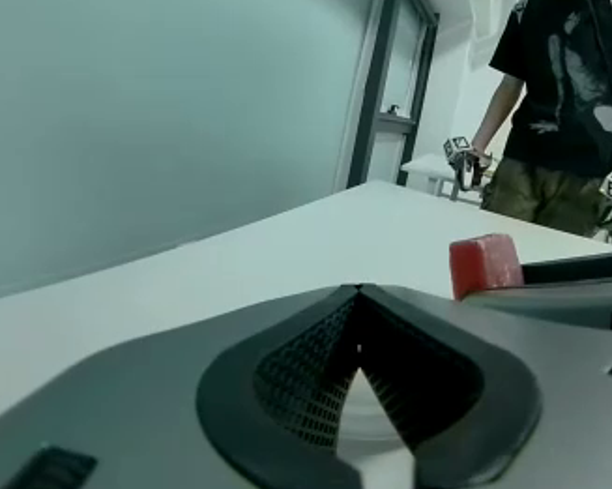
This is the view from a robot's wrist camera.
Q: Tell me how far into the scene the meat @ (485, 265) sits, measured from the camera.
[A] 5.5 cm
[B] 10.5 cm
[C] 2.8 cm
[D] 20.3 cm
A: B
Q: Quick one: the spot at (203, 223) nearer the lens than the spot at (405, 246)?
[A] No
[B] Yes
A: A
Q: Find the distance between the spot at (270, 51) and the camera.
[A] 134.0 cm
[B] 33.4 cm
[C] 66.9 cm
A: C
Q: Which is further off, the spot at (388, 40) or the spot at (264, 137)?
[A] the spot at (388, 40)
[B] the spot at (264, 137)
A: A
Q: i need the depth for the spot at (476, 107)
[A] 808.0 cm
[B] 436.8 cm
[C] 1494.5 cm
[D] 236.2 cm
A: D
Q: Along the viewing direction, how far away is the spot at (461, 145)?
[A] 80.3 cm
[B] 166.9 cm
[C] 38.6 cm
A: A
